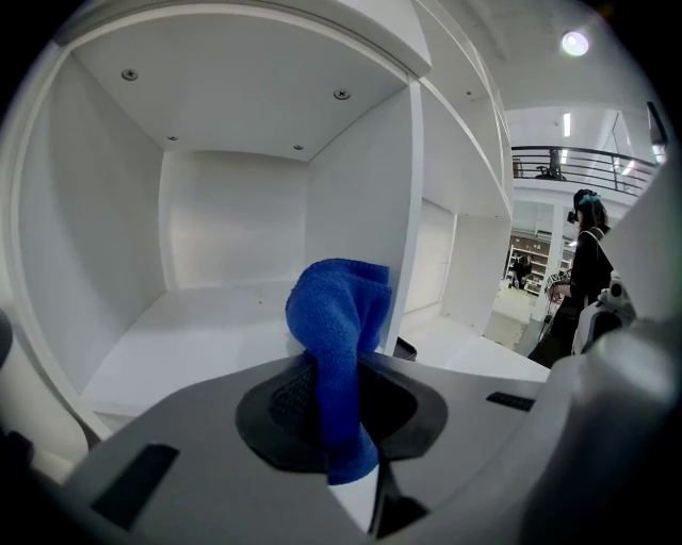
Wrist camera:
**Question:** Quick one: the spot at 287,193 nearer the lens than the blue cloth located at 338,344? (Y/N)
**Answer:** N

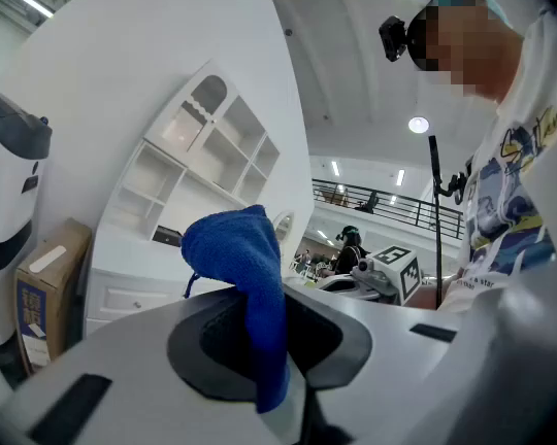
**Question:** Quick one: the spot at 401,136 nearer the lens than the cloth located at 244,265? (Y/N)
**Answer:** N

